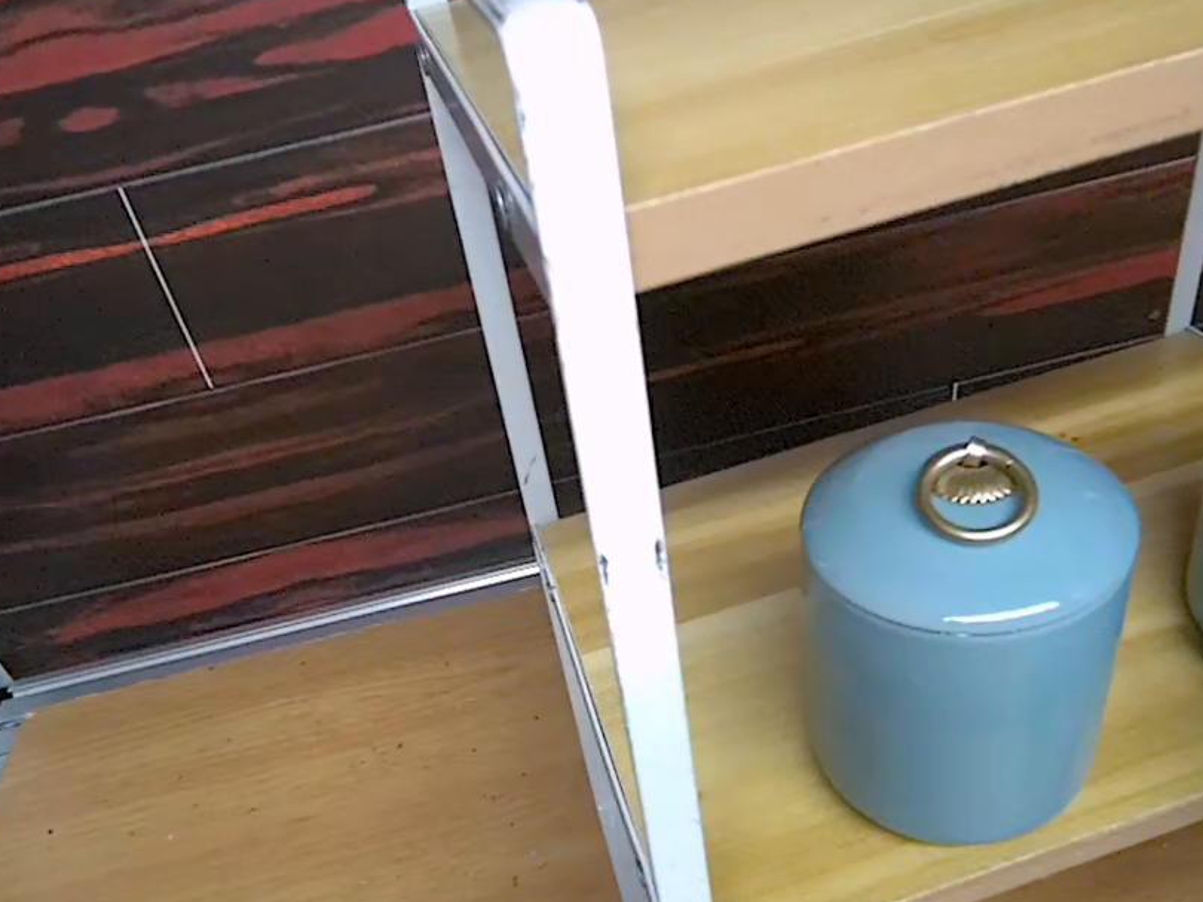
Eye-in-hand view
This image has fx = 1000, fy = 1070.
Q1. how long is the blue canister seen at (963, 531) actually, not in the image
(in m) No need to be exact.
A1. Roughly 0.10 m.

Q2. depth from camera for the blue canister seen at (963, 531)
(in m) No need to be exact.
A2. Roughly 0.21 m.

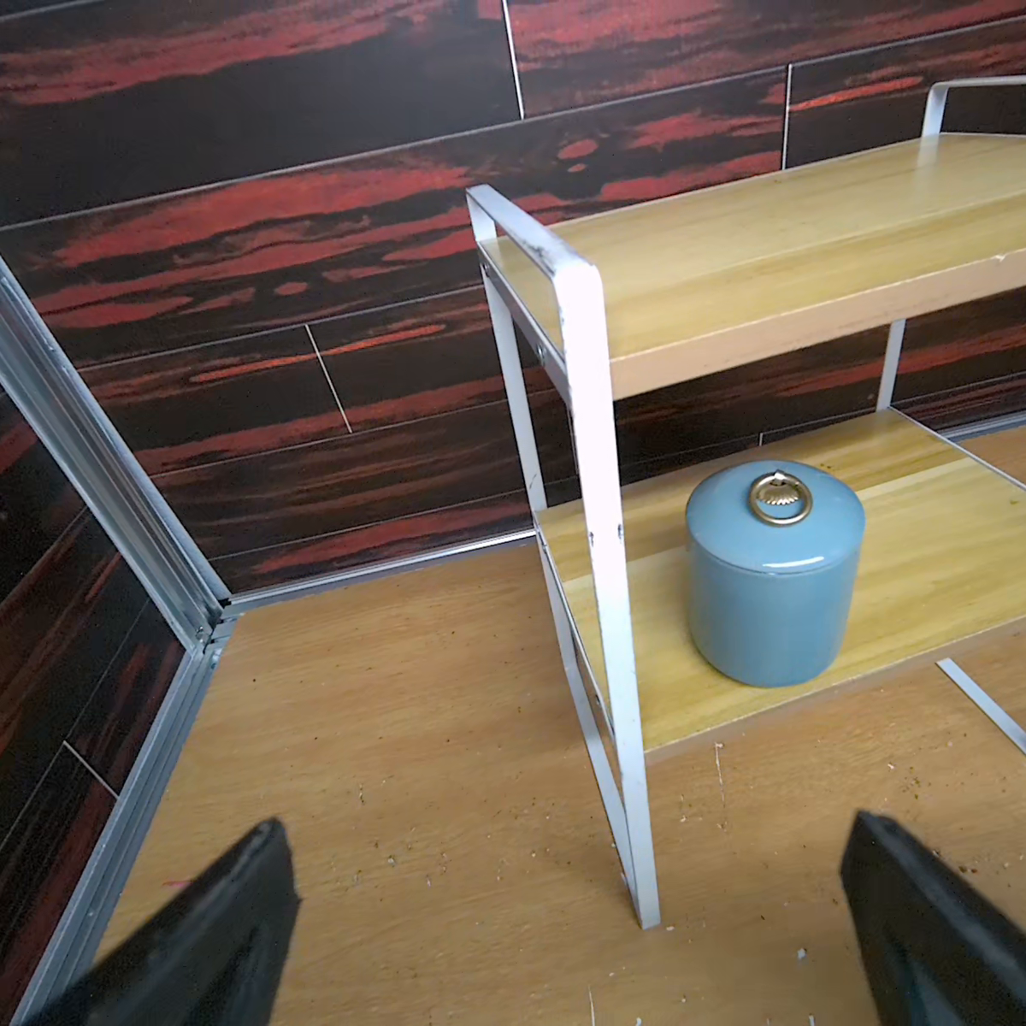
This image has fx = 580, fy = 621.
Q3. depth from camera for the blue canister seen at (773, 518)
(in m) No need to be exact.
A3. Roughly 0.23 m.

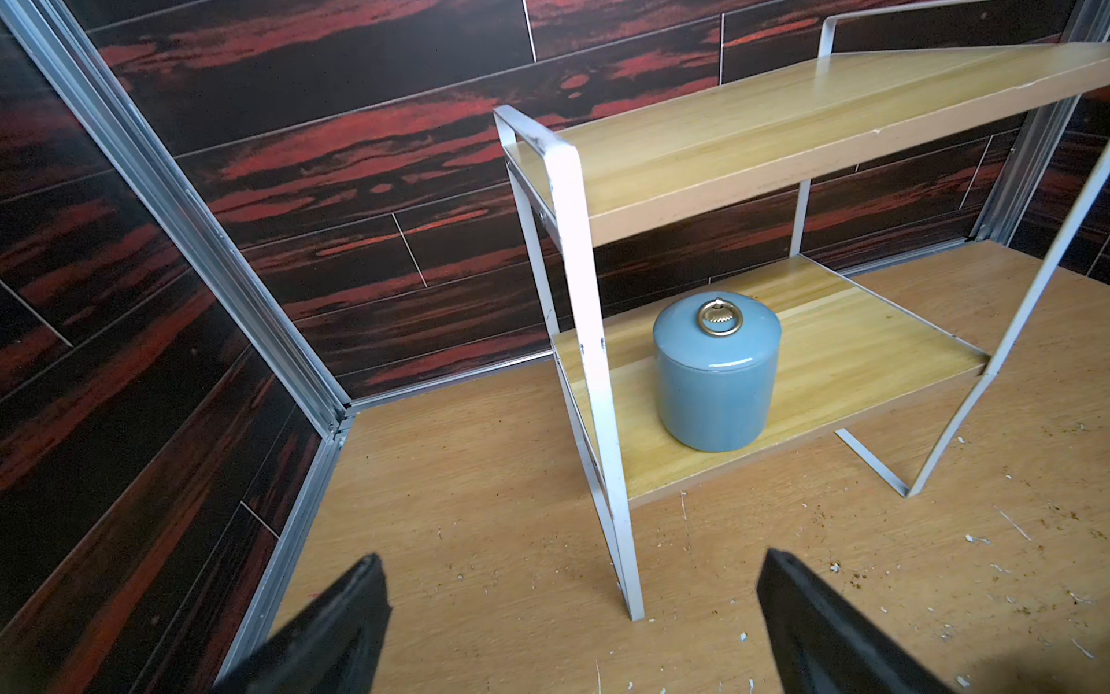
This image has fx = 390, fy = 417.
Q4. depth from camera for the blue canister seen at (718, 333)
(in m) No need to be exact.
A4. Roughly 0.22 m.

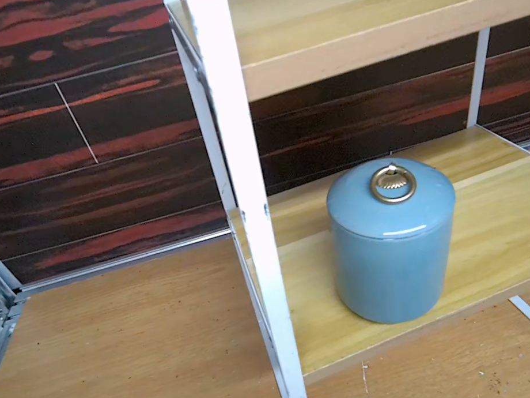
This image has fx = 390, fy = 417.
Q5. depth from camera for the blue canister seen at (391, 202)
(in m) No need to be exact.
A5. Roughly 0.21 m.

